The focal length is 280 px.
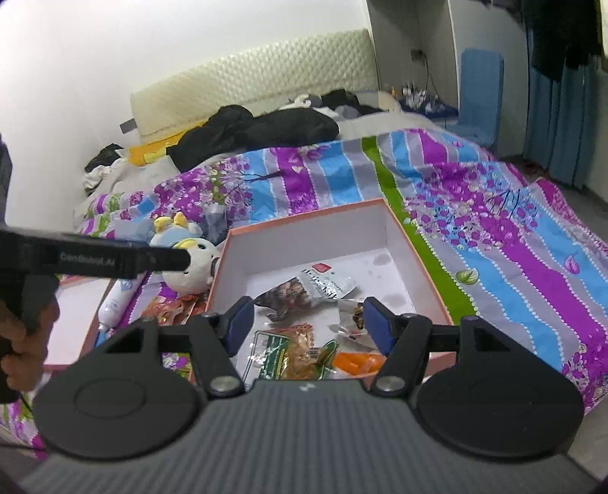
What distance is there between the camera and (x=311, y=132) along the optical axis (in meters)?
0.921

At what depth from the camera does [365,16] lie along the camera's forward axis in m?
1.572

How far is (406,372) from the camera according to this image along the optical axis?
0.060m

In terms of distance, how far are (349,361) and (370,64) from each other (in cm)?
200.9

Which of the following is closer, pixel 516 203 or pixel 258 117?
pixel 516 203

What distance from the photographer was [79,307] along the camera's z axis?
1.938 ft

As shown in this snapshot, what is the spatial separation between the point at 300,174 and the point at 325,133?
27.3cm

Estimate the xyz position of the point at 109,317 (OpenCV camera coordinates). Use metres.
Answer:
(-0.457, 0.187, 0.505)

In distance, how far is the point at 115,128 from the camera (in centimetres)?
181.9

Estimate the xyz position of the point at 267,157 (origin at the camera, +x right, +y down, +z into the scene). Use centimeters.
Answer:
(-12.2, -22.7, 79.7)

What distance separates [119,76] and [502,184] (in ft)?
8.196

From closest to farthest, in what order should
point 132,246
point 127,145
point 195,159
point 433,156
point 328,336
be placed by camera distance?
point 132,246 → point 328,336 → point 433,156 → point 195,159 → point 127,145

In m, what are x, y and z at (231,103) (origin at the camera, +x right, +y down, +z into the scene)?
(-0.552, -0.945, 1.804)

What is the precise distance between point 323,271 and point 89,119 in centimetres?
245.7

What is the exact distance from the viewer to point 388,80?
1.814 m

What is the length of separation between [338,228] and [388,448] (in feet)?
1.689

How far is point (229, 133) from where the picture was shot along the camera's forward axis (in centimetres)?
100.6

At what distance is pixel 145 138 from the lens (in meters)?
1.845

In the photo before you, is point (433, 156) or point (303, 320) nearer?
point (303, 320)

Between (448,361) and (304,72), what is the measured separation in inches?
77.33

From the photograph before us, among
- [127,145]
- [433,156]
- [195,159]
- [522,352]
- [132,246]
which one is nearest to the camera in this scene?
[522,352]

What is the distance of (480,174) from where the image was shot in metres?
0.662

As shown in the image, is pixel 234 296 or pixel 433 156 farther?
pixel 433 156
